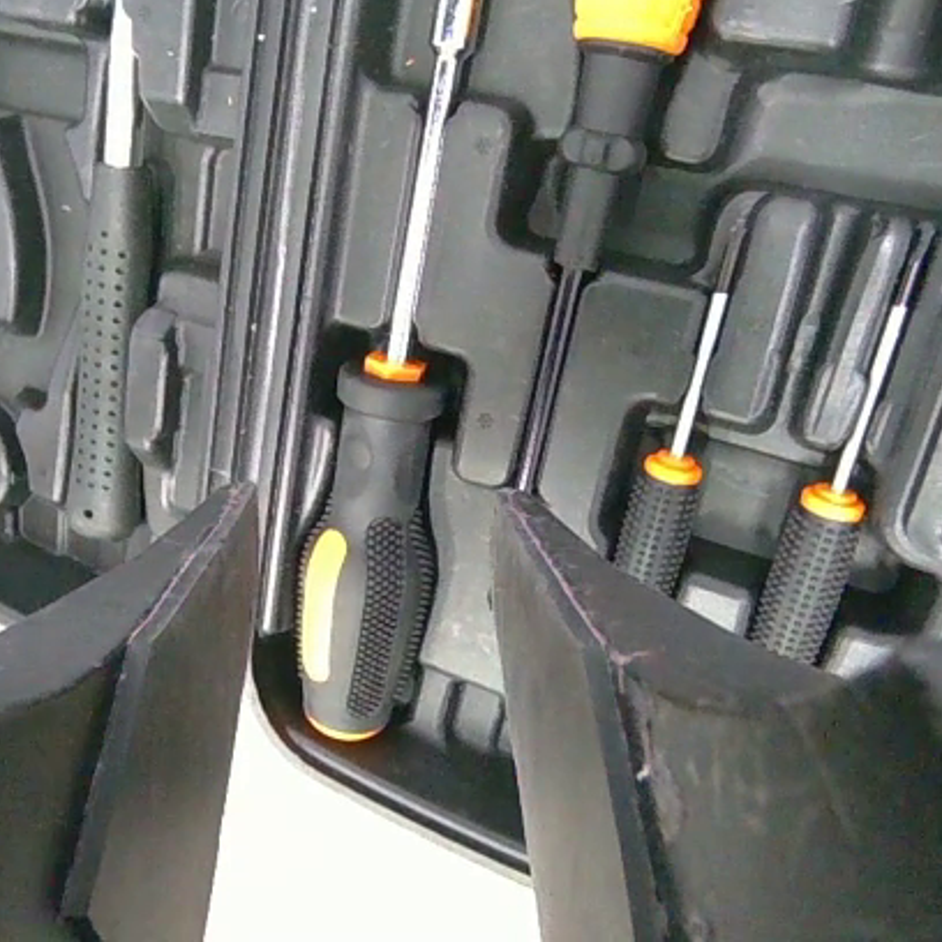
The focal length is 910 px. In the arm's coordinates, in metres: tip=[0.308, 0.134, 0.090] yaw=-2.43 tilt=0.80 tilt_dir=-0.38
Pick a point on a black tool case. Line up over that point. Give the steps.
Black tool case: at (908, 58)
Going straight down, the gripper lands at: (482, 439)
Offset right in the picture: about 0.075 m
Offset up in the picture: about 0.074 m
Picture right, in the arm's axes = (cos(yaw), sin(yaw)) = (cos(-2.43), sin(-2.43)) = (-0.757, -0.653)
Picture up, in the arm's axes = (-sin(yaw), cos(yaw)) = (0.653, -0.757)
Move = offset right * picture right + offset up * picture up = 0.075 * (-0.757, -0.653) + 0.074 * (0.653, -0.757) = (-0.008, -0.105) m
New position = tip + move = (0.308, 0.134) + (-0.008, -0.105) = (0.300, 0.029) m
Length of the move = sqrt((-0.008)^2 + (-0.105)^2) = 0.105 m
Lined up before moving (within 0.02 m)? 0.105 >= 0.02, so no
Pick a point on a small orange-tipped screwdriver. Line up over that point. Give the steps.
Small orange-tipped screwdriver: at (795, 612)
Going straight down, the gripper lands at: (482, 439)
Offset right in the picture: about 0.064 m
Offset up in the picture: about -0.028 m
Picture right, in the arm's axes = (cos(yaw), sin(yaw)) = (cos(-2.43), sin(-2.43)) = (-0.757, -0.653)
Picture up, in the arm's axes = (-sin(yaw), cos(yaw)) = (0.653, -0.757)
Move = offset right * picture right + offset up * picture up = 0.064 * (-0.757, -0.653) + (-0.028) * (0.653, -0.757) = (-0.067, -0.021) m
New position = tip + move = (0.308, 0.134) + (-0.067, -0.021) = (0.241, 0.113) m
Length of the move = sqrt((-0.067)^2 + (-0.021)^2) = 0.070 m
Lined up before moving (within 0.02 m)? 0.070 >= 0.02, so no
